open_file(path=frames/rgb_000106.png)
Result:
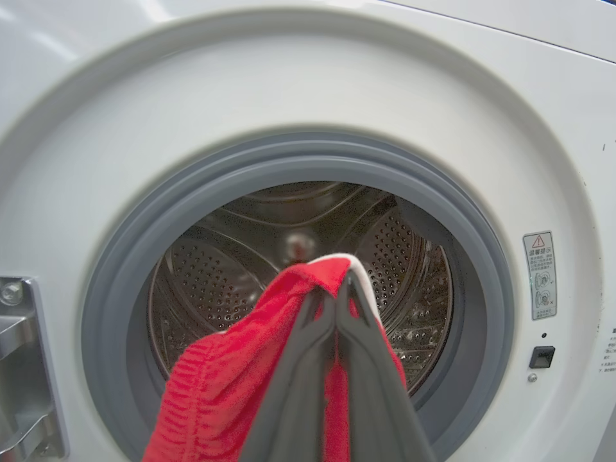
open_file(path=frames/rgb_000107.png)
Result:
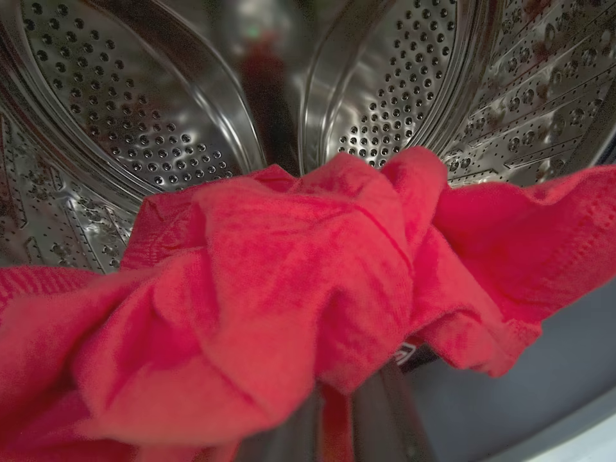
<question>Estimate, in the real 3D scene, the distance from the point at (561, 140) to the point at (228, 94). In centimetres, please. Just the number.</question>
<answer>35.1</answer>
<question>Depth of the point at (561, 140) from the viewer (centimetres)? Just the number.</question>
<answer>25.5</answer>
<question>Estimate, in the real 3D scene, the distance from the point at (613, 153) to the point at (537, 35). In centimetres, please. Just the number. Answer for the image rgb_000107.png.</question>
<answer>21.7</answer>
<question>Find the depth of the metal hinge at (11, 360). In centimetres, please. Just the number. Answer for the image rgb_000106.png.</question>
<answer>19.4</answer>
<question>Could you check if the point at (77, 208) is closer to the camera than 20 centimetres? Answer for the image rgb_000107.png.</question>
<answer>Nope.</answer>
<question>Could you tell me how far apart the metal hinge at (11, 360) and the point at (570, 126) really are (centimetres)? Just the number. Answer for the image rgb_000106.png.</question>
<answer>38.0</answer>
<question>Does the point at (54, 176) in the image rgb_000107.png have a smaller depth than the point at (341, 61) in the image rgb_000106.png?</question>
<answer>Nope.</answer>
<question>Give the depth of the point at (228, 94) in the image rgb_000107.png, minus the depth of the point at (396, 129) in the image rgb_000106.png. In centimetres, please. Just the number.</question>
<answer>18.0</answer>
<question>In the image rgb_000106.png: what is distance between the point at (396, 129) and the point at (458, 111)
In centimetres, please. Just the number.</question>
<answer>4.4</answer>
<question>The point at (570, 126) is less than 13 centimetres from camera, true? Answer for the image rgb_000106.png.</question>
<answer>Nope.</answer>
